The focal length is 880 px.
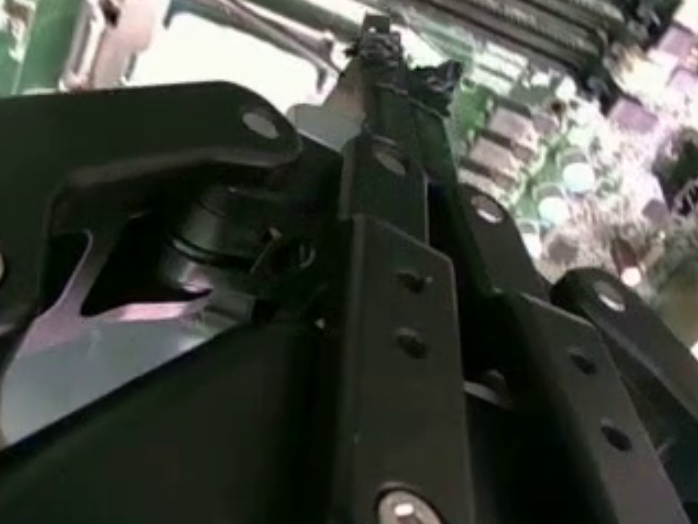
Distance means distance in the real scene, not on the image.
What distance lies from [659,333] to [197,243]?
0.062m

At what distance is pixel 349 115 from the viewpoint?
0.454 feet

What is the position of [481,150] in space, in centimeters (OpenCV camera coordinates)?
(3.4, -2.9, 22.6)

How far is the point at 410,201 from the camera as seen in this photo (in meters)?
0.114

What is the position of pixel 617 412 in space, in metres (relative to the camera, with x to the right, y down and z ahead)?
(0.026, 0.015, 0.089)

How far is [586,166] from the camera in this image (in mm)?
225

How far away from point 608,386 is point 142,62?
0.523 ft

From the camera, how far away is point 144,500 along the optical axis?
2.58 inches

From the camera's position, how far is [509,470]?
87 millimetres

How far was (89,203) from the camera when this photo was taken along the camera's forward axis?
0.090 metres

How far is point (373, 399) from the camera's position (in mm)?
74

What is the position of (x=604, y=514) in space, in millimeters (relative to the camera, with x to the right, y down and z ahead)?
(21, 21, 75)

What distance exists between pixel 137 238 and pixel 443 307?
0.040 metres

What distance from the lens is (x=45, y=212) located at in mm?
80

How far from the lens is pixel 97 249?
0.098 m

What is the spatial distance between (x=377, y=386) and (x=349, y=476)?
0.45 inches

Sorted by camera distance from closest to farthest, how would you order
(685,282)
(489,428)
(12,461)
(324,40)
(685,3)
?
(12,461) → (489,428) → (685,3) → (324,40) → (685,282)

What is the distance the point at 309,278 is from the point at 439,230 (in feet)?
0.087

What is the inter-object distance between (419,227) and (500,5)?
0.115 meters

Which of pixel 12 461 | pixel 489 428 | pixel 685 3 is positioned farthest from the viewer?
pixel 685 3

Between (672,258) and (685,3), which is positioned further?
(672,258)

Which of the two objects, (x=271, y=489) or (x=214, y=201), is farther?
(x=214, y=201)

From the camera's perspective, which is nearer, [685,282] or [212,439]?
[212,439]
